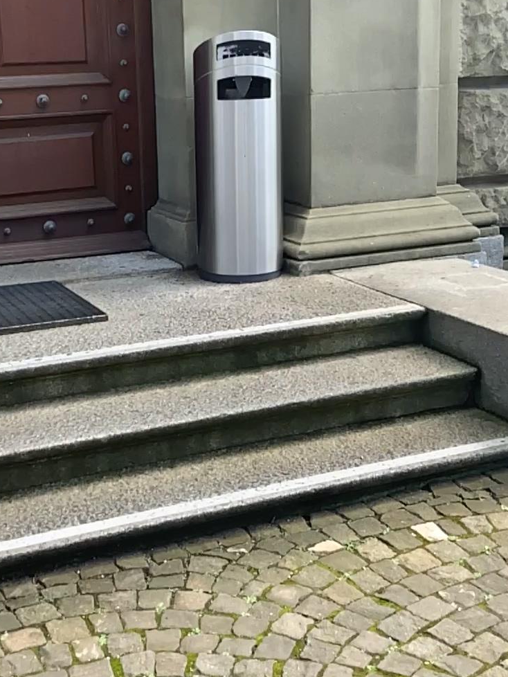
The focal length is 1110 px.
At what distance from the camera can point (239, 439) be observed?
3648 mm

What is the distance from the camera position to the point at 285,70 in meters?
4.85

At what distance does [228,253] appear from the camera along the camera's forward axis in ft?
15.3

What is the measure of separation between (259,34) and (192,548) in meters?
2.50

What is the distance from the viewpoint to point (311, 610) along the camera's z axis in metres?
2.85

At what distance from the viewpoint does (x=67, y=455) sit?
3.50 metres

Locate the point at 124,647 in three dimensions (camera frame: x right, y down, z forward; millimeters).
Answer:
(-311, 736, 2704)

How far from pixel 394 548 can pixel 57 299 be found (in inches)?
68.4

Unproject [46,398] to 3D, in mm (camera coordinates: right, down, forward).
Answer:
(-683, 195, 3647)

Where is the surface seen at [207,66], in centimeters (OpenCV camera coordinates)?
(-20, -116, 463)

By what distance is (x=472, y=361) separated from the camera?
415 centimetres

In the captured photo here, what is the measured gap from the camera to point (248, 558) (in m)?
3.12

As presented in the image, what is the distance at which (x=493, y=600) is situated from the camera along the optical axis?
9.49ft

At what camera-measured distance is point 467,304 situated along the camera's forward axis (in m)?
4.15
